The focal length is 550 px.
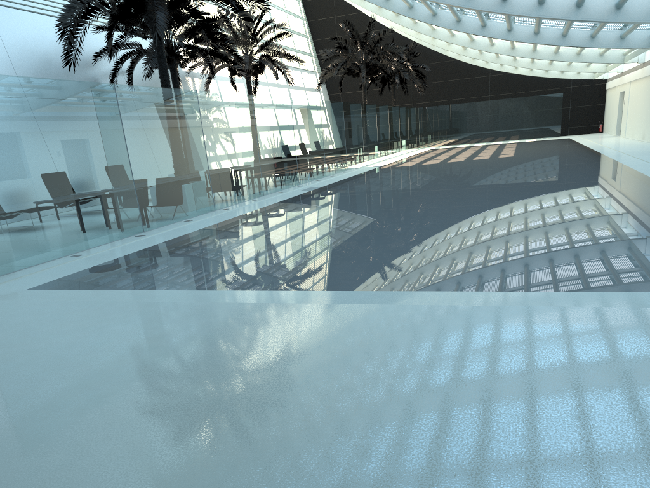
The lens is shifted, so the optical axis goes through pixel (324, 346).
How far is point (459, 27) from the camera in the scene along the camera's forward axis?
20.8m

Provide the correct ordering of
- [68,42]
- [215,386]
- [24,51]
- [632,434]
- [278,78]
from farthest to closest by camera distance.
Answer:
[278,78] → [24,51] → [68,42] → [215,386] → [632,434]

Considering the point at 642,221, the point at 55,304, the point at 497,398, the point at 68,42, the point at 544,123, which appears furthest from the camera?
the point at 544,123

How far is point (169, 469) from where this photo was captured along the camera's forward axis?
2.73m

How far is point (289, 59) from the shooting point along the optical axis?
2446 cm

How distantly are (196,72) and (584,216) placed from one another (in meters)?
21.6

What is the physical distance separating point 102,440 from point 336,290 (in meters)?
3.22

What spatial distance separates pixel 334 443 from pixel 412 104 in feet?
135

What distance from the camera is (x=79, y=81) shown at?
9103mm

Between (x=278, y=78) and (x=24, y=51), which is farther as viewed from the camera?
(x=278, y=78)

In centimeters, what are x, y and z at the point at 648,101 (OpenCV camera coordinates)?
(1374, -1040, 2350)

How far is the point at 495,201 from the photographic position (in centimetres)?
1088

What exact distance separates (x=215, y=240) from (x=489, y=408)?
7.32 meters

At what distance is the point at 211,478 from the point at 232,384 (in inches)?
42.3

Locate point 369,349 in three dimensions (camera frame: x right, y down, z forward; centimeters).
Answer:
(32, 2, 399)

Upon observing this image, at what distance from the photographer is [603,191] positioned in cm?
1089

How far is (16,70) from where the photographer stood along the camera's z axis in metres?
15.8

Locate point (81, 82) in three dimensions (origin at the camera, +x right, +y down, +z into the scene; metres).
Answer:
(-4.03, -4.38, 9.16)

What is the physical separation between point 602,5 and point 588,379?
15410 mm

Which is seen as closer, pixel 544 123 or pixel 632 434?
pixel 632 434

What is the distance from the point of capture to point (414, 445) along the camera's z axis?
8.98 ft

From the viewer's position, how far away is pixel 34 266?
8.36 meters

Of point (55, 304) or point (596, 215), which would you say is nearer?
point (55, 304)
